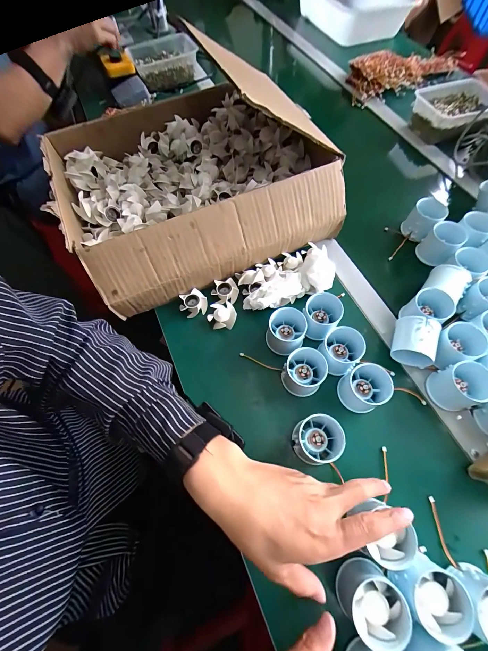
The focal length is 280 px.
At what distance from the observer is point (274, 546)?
23.4 centimetres

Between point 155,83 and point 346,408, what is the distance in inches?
37.56

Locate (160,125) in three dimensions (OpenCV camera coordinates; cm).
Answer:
(-15.8, -37.7, 52.5)

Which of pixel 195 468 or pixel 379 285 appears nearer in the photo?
pixel 195 468

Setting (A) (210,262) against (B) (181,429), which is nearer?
(B) (181,429)

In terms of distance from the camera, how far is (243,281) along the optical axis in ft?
1.453

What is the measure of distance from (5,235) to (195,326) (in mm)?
1040

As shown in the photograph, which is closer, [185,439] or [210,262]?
[185,439]

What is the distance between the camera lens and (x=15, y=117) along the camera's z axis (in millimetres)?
672

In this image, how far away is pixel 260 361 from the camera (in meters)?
0.403

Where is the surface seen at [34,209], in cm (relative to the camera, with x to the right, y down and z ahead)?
(-68.9, -37.9, 91.5)

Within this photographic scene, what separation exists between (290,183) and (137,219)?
0.786ft

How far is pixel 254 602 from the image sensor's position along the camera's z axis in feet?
1.481

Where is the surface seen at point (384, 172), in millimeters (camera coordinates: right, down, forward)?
(400, -437, 794)

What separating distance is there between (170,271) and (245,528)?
0.319m

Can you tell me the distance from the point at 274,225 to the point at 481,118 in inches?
24.33

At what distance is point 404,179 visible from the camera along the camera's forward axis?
747mm

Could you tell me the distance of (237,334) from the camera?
429 mm

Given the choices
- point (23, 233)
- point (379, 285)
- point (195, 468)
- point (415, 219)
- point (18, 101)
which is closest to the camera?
point (195, 468)

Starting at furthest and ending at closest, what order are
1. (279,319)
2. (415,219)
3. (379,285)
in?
(379,285) → (415,219) → (279,319)

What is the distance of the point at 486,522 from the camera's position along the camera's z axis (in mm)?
324

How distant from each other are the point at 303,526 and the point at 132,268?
1.161ft

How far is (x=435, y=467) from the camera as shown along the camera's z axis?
13.59 inches
